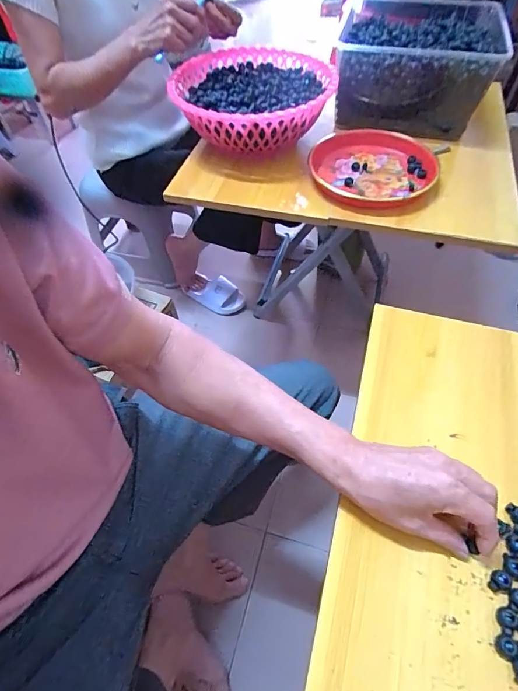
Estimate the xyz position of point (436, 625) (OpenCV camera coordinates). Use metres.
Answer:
(0.147, 0.233, 0.309)

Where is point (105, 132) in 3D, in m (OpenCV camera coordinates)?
(-0.346, -0.479, 0.869)

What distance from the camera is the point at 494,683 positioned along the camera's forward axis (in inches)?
11.33

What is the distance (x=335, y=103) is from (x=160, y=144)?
404 millimetres

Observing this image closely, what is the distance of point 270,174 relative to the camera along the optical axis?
0.730 metres

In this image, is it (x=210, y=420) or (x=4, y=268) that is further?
(x=210, y=420)

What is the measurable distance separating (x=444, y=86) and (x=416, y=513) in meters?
0.762

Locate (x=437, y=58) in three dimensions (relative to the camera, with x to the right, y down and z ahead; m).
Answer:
(0.301, -0.483, 0.661)

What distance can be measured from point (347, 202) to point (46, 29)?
61.0 centimetres

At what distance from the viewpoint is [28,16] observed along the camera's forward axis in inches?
25.94

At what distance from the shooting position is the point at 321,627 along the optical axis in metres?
0.315

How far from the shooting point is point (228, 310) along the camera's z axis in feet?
3.792

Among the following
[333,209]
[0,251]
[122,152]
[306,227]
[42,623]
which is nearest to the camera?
[0,251]

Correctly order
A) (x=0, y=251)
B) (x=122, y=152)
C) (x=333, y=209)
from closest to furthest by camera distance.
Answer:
(x=0, y=251), (x=333, y=209), (x=122, y=152)

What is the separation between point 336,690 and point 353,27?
1110 millimetres

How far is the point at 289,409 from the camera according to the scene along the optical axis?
360mm

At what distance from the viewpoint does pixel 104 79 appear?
730mm

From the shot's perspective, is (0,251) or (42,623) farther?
(42,623)

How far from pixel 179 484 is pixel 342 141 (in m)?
0.687

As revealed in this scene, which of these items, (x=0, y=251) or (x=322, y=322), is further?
(x=322, y=322)

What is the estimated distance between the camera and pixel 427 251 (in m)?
1.527

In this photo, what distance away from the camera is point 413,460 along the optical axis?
0.324 meters

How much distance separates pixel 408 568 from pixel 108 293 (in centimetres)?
35.0
